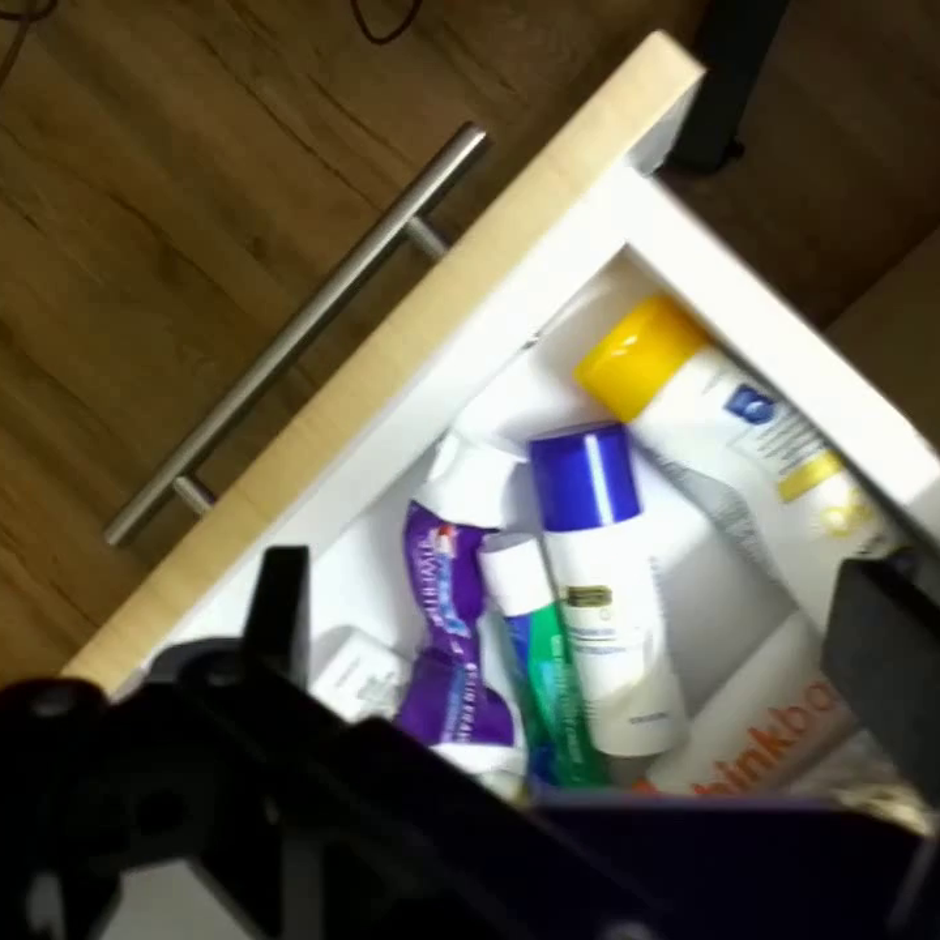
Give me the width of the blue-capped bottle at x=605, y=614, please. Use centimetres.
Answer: 3.6 centimetres
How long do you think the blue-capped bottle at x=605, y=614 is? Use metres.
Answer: 0.127 metres
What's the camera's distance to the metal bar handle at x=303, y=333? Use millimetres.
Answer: 333 millimetres
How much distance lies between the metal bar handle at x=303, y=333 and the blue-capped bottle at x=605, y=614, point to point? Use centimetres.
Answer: 14.9 centimetres
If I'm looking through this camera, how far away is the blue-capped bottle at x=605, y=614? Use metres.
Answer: 0.350 metres
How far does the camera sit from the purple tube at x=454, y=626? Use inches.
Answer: 14.7 inches
